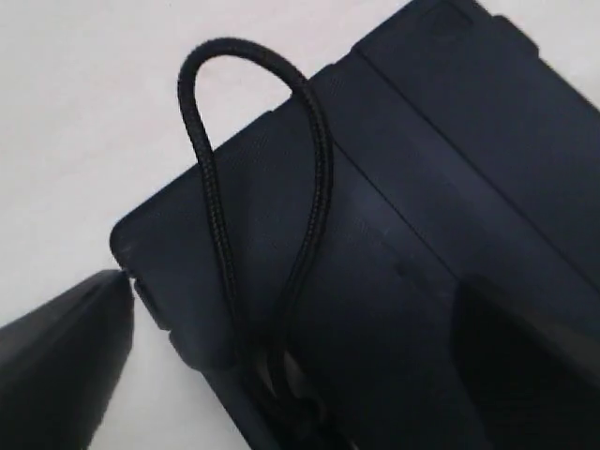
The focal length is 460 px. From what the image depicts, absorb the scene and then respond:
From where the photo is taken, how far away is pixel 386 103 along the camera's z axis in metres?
0.205

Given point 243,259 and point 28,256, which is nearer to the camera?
point 243,259

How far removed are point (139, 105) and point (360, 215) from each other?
17.4 centimetres

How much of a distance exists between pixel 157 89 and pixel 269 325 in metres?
0.177

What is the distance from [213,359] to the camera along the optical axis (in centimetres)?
19.7

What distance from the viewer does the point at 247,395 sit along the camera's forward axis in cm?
18.9

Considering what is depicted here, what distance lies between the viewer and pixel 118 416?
0.251 metres

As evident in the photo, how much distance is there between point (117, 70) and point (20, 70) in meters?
0.068

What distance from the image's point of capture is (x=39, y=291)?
0.895ft

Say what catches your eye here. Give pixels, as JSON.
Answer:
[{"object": "black cord", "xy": [208, 169]}]

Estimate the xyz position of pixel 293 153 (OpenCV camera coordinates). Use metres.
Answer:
(-0.002, -0.023, 0.205)

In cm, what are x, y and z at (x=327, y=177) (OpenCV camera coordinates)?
(1.3, -1.1, 19.8)

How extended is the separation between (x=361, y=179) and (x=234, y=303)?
0.247 feet

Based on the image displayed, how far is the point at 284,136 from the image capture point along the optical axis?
0.678ft

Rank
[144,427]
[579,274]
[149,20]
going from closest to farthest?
1. [579,274]
2. [144,427]
3. [149,20]

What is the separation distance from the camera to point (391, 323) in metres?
0.184

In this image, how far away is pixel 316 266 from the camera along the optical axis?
0.193m

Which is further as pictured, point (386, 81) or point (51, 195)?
point (51, 195)
